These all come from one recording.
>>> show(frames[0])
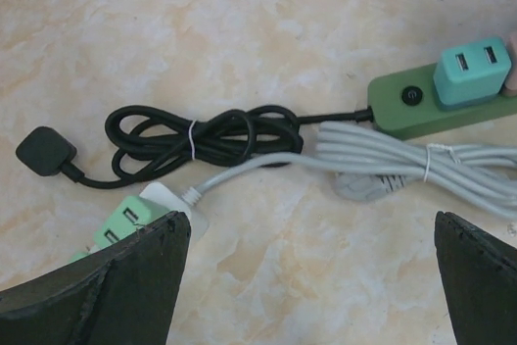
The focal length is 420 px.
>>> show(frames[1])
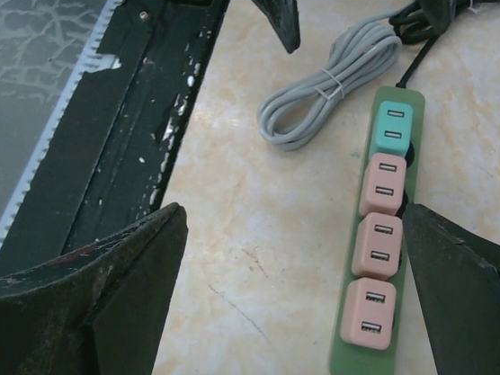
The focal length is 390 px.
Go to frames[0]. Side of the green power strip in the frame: right.
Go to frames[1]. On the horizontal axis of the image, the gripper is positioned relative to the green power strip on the left.
